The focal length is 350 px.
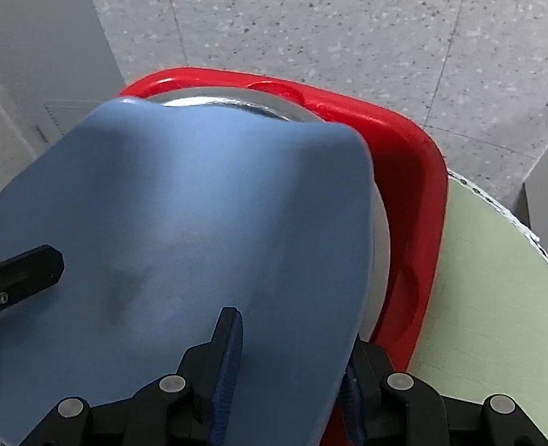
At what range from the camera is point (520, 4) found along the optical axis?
41.0cm

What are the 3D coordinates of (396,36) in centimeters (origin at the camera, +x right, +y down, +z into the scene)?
(23.5, -36.5, 57.7)

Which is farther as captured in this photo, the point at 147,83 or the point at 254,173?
the point at 147,83

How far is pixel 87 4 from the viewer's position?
2.430ft

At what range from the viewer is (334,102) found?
0.191 m

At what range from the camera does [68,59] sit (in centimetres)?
95.3

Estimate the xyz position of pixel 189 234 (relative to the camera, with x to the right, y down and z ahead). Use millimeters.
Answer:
(-43, 6, 175)

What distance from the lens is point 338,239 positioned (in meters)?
0.140

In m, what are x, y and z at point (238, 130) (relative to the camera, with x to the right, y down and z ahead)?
(-0.019, -0.050, 0.184)

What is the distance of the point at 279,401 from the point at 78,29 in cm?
115.8

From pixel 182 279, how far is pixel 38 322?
2.97 inches

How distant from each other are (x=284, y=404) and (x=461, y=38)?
2.265 feet

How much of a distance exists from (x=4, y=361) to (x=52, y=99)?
1.437m

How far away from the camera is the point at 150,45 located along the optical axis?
74.9 centimetres

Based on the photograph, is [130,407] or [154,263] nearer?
[130,407]

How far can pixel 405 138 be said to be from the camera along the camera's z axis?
17.4cm

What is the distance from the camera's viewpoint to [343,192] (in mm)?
153

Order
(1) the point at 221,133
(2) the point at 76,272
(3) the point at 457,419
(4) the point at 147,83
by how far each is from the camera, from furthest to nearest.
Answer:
(4) the point at 147,83
(1) the point at 221,133
(2) the point at 76,272
(3) the point at 457,419

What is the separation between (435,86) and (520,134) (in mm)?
247

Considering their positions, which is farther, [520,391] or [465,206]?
[465,206]

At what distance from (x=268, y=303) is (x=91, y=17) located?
3.447 feet

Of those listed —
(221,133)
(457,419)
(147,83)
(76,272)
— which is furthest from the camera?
(147,83)

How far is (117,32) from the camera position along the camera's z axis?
0.725 m
